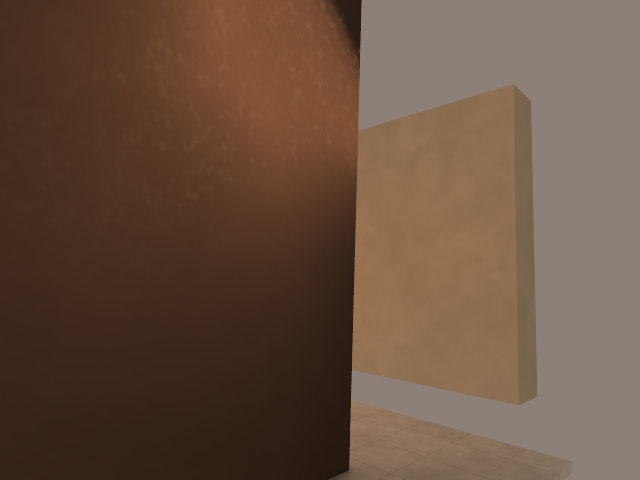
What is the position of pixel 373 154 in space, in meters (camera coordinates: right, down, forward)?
(0.595, -0.951, 4.649)

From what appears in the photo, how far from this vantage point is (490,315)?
3567 mm

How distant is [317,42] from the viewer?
203.4cm

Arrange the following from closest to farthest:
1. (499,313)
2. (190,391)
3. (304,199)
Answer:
(190,391) → (304,199) → (499,313)

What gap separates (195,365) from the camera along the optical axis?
1485 millimetres

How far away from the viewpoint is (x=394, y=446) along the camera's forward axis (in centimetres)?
236.9

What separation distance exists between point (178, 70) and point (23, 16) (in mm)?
461

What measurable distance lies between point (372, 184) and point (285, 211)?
2922 mm

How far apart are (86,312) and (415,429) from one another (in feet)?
7.14

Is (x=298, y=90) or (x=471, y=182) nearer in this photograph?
(x=298, y=90)

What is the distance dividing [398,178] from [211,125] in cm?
306.4

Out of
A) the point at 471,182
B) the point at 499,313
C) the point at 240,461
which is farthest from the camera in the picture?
the point at 471,182

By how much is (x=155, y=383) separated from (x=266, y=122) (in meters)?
1.10

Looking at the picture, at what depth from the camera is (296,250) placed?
6.111 ft

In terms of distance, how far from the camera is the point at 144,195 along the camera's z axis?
1386mm

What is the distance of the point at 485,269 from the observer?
3.64 metres

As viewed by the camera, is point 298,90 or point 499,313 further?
point 499,313

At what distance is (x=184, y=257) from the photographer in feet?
4.84

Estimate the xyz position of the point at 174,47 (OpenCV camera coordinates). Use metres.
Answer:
(-0.519, -0.687, 1.492)

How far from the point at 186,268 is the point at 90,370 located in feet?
1.40

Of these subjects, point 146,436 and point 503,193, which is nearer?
point 146,436

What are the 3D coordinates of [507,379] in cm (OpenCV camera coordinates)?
(153.3, 114.1, 341.7)

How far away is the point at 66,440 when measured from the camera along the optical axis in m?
1.19
